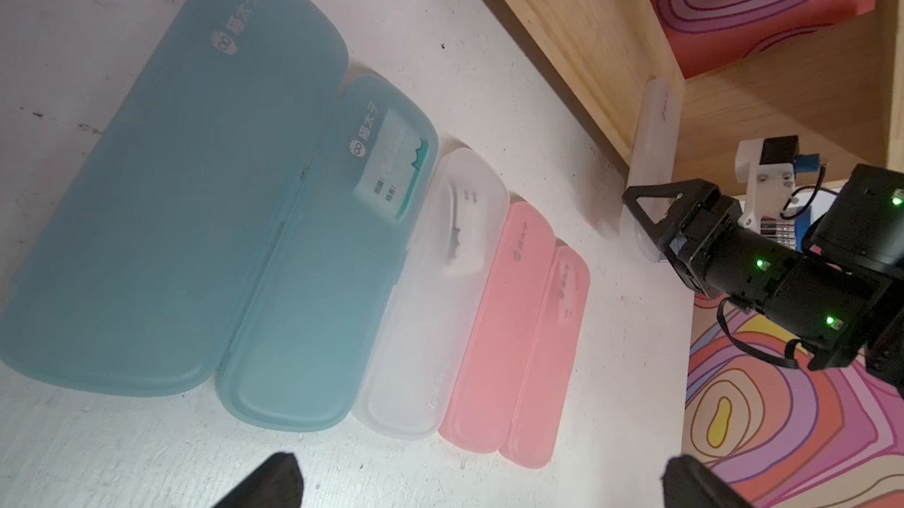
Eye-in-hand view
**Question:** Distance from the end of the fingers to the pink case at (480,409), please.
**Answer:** I estimate 225 mm.

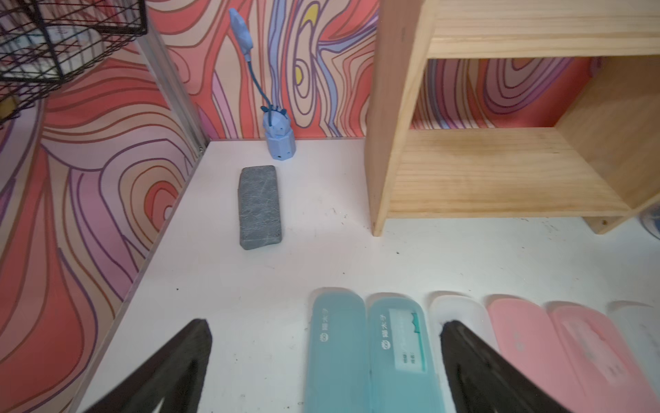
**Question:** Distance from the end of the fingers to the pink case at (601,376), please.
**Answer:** I estimate 395 mm.

